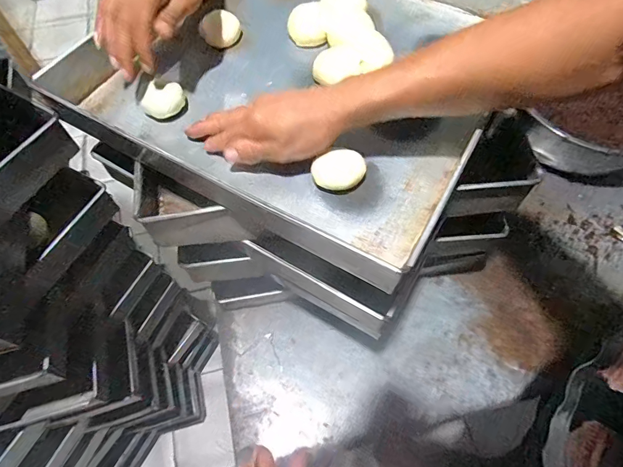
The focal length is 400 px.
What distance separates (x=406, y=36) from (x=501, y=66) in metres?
0.282

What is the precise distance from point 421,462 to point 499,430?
4.96 inches

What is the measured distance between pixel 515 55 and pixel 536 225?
19.90 inches

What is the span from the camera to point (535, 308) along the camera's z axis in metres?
0.659

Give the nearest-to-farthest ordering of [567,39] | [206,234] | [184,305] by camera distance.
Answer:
[567,39] → [206,234] → [184,305]

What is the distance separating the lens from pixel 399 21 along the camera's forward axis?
570 mm

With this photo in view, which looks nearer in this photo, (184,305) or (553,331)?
(553,331)

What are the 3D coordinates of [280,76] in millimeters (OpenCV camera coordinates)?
(-40, -203, 513)

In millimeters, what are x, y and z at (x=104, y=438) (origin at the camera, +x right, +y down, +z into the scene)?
(-461, 458, 882)

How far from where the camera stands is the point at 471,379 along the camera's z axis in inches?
24.06

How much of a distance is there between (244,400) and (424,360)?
28.4 centimetres

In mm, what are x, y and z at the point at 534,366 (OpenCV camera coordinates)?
(345, 206, 613)

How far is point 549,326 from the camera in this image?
64.2cm

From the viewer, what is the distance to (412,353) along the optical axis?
0.629 meters

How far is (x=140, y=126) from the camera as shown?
48.3cm

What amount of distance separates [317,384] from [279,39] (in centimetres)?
50.4

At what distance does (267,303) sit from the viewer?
657 millimetres

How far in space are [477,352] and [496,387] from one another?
0.056 m

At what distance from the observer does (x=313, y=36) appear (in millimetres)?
528

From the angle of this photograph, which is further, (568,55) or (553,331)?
(553,331)

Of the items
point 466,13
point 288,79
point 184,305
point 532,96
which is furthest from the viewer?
point 184,305

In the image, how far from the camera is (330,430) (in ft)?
1.875

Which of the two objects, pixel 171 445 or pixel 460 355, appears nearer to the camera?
pixel 460 355
